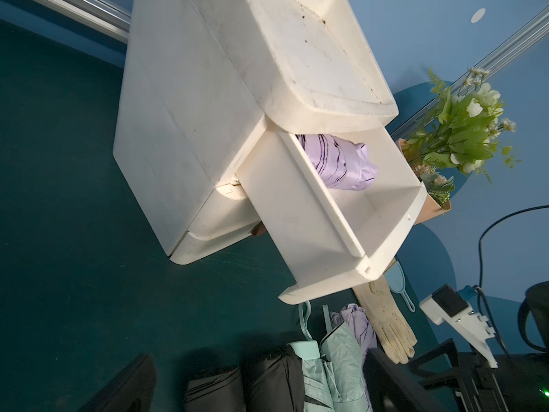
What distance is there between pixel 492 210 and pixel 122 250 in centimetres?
80.7

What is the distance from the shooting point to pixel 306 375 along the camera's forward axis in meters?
0.297

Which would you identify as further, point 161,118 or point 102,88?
point 102,88

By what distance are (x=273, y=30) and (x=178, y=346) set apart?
293 mm

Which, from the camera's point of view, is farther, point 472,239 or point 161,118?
point 472,239

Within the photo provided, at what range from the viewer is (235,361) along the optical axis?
281 millimetres

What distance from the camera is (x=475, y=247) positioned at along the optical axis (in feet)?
2.068

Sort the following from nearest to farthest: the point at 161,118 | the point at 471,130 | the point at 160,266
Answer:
the point at 161,118, the point at 160,266, the point at 471,130

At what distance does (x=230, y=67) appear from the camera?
0.155 meters

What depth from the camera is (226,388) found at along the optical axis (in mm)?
219

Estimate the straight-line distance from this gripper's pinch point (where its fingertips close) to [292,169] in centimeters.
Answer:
11.3

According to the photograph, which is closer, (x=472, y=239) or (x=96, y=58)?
(x=96, y=58)

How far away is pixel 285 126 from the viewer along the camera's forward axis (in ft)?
0.504

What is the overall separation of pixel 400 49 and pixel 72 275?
723mm

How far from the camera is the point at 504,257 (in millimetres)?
589

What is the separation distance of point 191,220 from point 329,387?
0.287m

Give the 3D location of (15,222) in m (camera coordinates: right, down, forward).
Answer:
(-0.263, 0.015, 0.215)

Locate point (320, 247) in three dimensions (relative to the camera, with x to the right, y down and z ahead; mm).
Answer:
(33, 30, 173)

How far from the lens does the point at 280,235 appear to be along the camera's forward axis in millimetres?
194

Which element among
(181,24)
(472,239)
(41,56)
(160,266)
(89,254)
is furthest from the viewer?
(472,239)

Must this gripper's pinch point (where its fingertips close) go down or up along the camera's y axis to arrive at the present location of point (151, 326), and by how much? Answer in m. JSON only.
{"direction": "down", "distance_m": 0.070}

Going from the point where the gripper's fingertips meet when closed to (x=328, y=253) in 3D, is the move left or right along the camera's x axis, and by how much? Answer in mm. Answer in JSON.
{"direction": "right", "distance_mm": 45}

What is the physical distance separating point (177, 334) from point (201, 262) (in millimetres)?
90

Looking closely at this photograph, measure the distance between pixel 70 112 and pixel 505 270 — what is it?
0.916 metres

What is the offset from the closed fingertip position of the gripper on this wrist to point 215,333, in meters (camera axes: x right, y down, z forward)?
(-0.070, 0.096, 0.191)

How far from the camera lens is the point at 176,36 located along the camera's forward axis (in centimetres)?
18.2

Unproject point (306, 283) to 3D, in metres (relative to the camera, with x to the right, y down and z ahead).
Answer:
(0.026, 0.060, 0.188)
